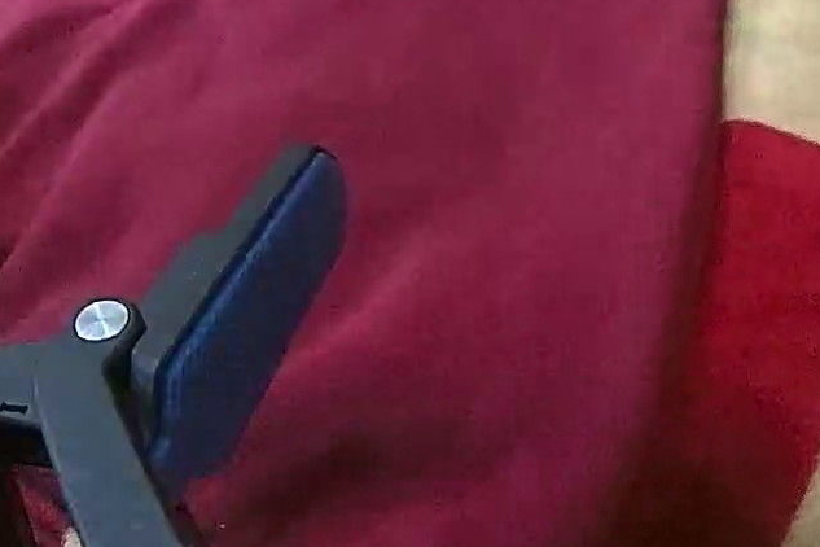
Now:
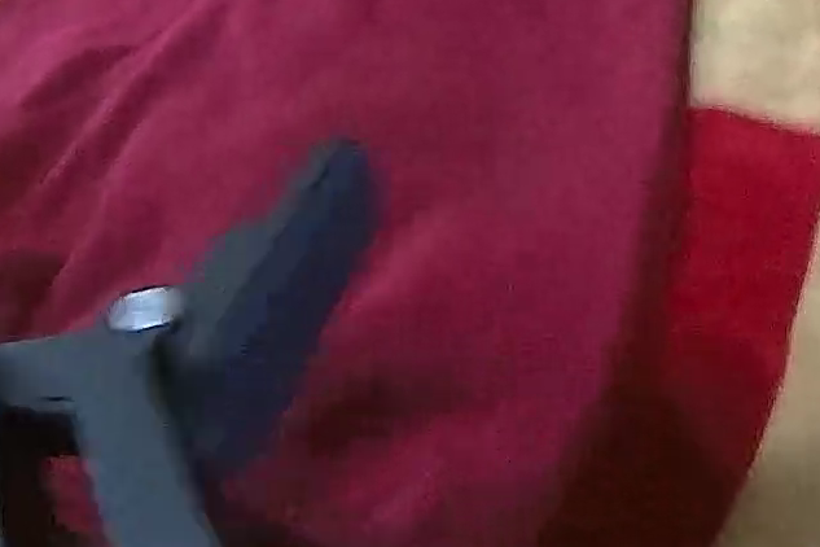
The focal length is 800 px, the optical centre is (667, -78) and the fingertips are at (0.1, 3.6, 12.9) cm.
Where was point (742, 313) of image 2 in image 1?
[782, 362]
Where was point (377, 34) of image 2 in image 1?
[376, 13]
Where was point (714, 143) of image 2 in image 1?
[750, 163]
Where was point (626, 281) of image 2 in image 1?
[651, 318]
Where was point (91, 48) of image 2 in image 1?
[64, 6]
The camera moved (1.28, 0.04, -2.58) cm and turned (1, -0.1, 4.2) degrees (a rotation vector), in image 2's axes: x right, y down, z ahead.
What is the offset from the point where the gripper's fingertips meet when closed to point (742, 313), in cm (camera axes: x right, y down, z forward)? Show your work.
Same point in image 1: (782, 362)
Lens distortion: too large to triangulate
Depth by eye ≈ 17.1 cm
Right of the camera ≈ 1.8 cm
Down from the camera ≈ 9.1 cm
From the fingertips = (right, down, depth) - fingertips = (1.8, 9.1, 17.1) - (0.1, 3.6, 12.9) = (1.7, 5.5, 4.2) cm
If I closed now, would that point be between the fingertips? no
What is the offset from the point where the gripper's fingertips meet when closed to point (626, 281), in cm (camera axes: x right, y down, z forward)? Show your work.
Same point in image 1: (651, 318)
Lens distortion: too large to triangulate
Depth by eye ≈ 17.3 cm
Right of the camera ≈ -1.0 cm
Down from the camera ≈ 8.4 cm
From the fingertips = (right, down, depth) - fingertips = (-1.0, 8.4, 17.3) - (0.1, 3.6, 12.9) = (-1.1, 4.8, 4.4) cm
If I closed now, would that point be between the fingertips? no
